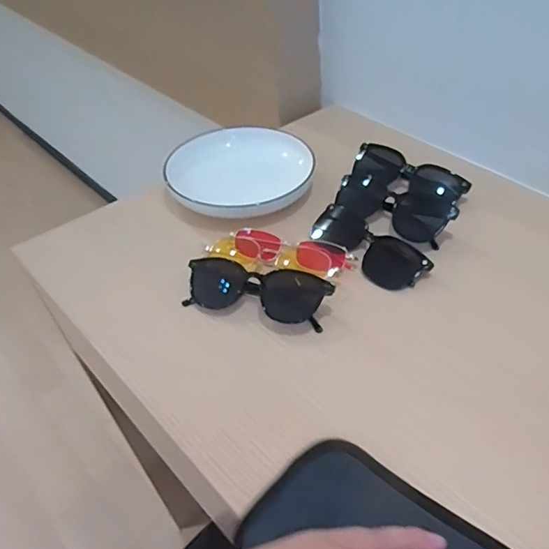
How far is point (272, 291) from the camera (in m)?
0.44
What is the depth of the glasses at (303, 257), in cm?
50.8
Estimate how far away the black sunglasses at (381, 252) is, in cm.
50.7
